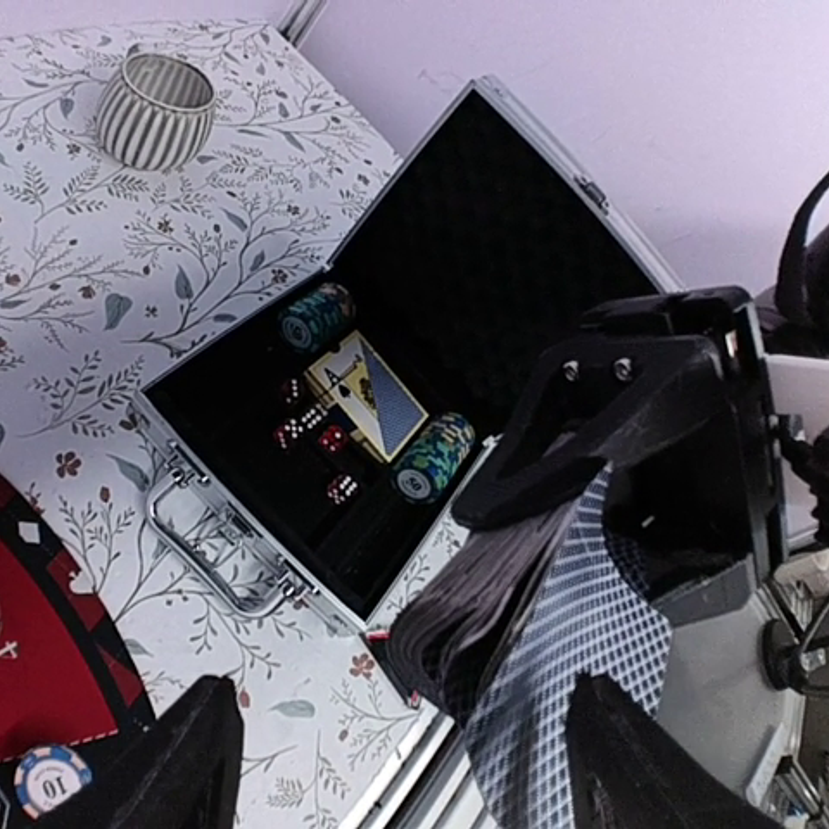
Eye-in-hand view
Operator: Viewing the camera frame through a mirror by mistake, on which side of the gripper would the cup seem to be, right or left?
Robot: right
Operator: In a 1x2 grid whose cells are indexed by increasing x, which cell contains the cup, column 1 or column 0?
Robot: column 0
